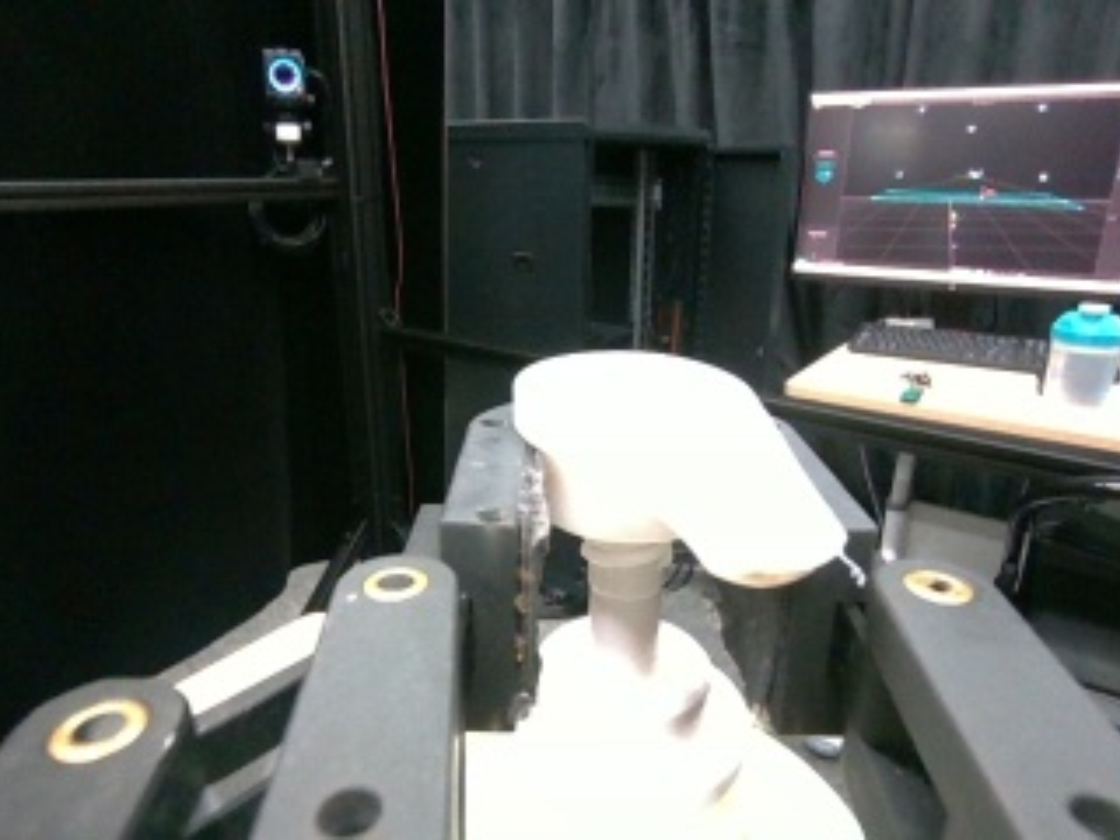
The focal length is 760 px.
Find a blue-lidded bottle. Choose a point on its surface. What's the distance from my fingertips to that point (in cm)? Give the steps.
Where the fingertips would meet: pixel (618, 478), depth ≈ 11.2 cm
Blue-lidded bottle: pixel (1086, 334), depth ≈ 101.2 cm
Forward = object depth - fingertip depth = 101.2 - 11.2 = 90.0 cm
Right of the fingertips ≈ 70.3 cm
Down from the fingertips ≈ -12.7 cm
Total distance = √(forward² + right² + down²) = √(90.0² + 70.3² + (-12.7)²) = 114.9 cm
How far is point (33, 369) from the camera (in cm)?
118.0
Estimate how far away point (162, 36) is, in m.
1.24
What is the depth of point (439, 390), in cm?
168.3
